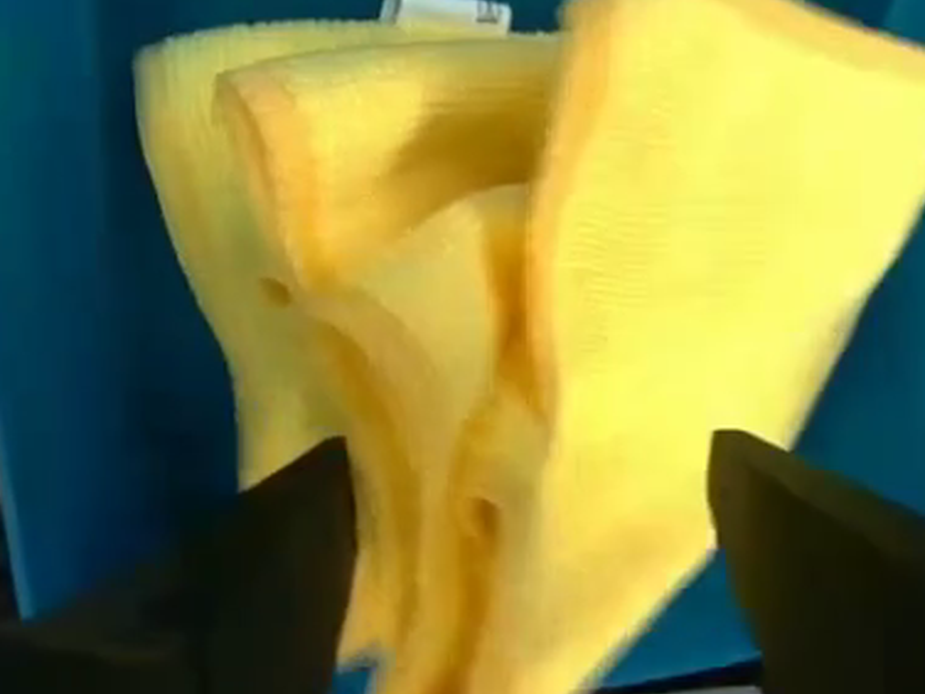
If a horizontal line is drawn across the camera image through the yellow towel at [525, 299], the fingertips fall below it.
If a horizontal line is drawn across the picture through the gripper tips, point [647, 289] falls above it.
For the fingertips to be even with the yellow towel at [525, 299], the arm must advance 0.3 inches.
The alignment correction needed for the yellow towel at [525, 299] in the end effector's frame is 0.0 inches to the left and 0.9 inches up.
